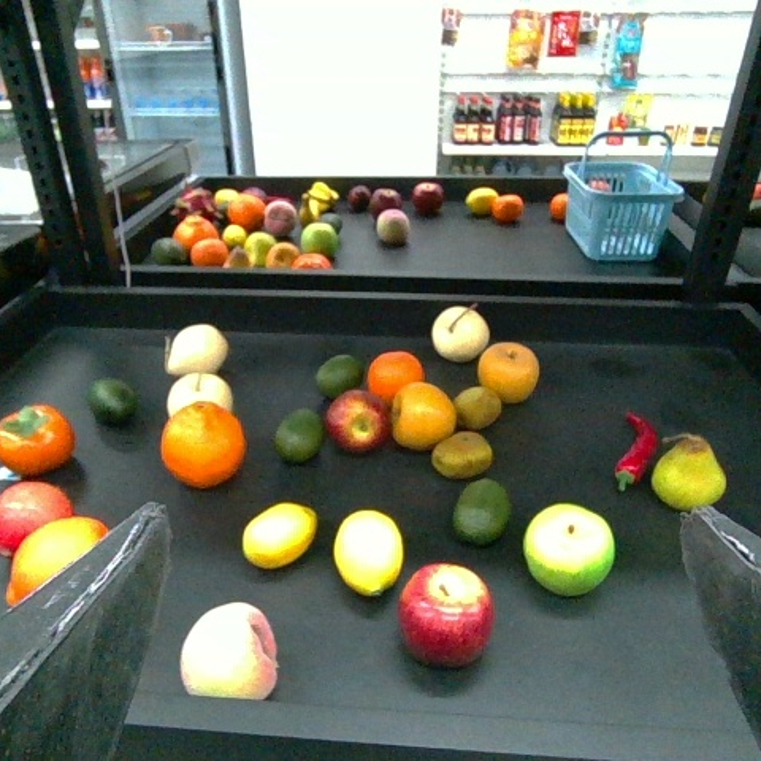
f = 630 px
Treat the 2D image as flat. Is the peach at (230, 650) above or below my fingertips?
below
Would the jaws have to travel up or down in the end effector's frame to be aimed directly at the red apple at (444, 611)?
down
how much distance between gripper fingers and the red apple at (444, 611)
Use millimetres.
448 mm
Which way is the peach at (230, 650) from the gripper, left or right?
left
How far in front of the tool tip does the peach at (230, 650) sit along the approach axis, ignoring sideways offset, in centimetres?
24.1 cm
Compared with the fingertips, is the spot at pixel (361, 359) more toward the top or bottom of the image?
top
